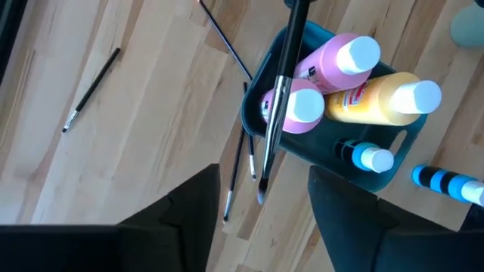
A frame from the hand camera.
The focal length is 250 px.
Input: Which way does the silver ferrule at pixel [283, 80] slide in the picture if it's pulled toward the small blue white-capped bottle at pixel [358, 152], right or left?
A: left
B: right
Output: B
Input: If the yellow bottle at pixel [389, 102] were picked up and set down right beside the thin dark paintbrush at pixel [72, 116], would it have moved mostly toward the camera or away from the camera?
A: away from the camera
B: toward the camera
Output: A
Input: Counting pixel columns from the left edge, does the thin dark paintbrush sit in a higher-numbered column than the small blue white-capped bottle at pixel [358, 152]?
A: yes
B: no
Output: B
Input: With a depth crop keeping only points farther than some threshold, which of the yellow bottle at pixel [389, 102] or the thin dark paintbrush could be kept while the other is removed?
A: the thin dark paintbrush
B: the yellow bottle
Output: A
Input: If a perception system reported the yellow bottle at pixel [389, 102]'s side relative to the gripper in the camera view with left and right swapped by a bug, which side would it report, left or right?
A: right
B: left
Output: B
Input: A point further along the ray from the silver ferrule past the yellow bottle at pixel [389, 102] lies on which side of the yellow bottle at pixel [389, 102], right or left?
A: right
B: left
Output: A
